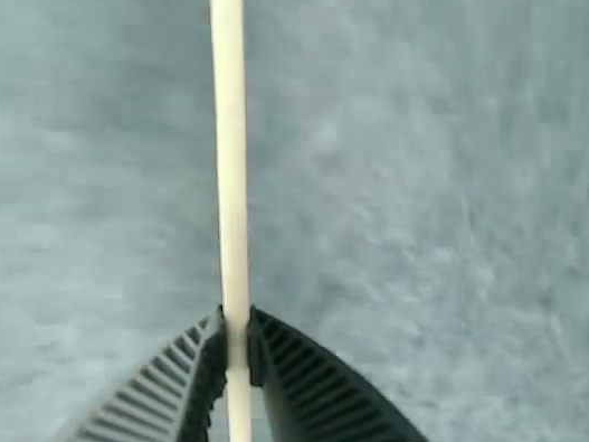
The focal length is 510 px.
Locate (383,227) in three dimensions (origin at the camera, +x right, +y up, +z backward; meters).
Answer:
(0.027, -0.002, -0.154)

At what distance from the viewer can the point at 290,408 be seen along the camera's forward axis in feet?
0.306

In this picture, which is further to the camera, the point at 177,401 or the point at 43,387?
the point at 43,387

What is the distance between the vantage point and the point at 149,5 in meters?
0.132

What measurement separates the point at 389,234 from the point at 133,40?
0.296 ft

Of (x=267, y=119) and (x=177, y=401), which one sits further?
(x=267, y=119)

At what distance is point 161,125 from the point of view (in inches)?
5.59

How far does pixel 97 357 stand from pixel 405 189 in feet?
0.369

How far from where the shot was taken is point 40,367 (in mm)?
167

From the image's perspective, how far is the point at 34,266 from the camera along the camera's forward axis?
6.15 inches

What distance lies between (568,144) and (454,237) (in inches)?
1.56

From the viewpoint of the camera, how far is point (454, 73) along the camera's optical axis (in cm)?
14.2

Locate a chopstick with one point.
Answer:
[225,139]

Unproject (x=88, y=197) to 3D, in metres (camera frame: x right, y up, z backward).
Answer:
(-0.061, 0.007, -0.149)

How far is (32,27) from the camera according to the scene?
135mm

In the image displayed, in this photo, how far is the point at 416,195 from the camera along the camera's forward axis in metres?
0.151

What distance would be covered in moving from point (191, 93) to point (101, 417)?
87 millimetres
